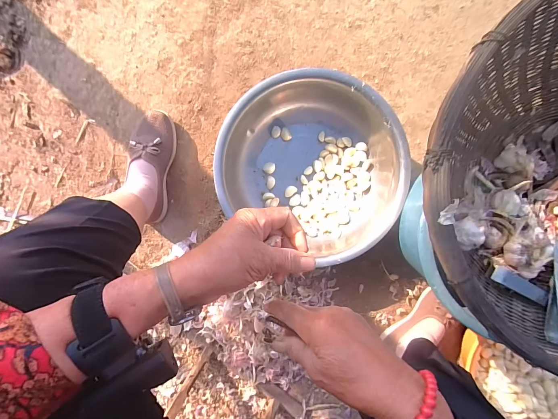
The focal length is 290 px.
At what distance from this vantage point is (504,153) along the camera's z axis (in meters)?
0.365

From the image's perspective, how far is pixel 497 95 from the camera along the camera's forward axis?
35.8cm

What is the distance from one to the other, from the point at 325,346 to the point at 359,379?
0.116 feet

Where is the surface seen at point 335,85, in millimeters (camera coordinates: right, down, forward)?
(103, -228, 530)

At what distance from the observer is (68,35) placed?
23.68 inches

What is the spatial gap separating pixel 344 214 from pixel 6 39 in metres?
0.796

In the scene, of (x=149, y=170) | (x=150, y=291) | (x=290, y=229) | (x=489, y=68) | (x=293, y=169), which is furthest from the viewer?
(x=293, y=169)

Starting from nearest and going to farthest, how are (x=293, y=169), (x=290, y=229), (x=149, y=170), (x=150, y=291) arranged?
(x=150, y=291) < (x=290, y=229) < (x=149, y=170) < (x=293, y=169)

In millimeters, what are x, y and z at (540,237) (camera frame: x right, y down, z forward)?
(323, 34, 355)

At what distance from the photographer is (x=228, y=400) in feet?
2.262

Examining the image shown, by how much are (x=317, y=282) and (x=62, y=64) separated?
72.1 centimetres

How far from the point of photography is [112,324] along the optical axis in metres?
0.213

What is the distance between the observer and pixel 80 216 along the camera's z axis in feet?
1.158

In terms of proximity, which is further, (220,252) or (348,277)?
(348,277)

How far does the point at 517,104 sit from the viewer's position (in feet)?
1.197

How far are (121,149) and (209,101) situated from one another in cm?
22.4

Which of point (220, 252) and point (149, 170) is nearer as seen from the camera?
point (220, 252)

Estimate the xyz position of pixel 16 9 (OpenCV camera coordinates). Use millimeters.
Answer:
(-544, -414, 596)

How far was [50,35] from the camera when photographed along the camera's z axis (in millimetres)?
601

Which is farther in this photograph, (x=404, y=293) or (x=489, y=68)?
(x=404, y=293)

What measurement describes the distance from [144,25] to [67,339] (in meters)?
0.632

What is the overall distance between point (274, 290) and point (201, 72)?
49.7 cm

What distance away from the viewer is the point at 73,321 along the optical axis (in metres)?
0.203
